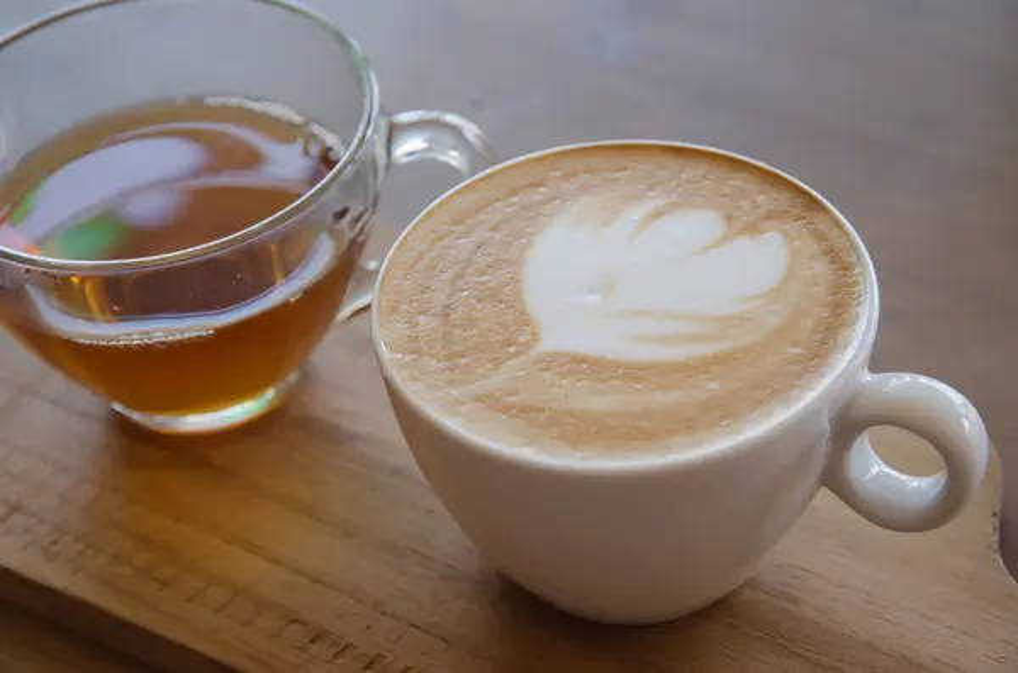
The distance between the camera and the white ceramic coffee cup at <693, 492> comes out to 34.0 cm.
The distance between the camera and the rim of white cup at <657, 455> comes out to 33.9 cm.
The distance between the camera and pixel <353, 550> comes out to 41.2 cm.
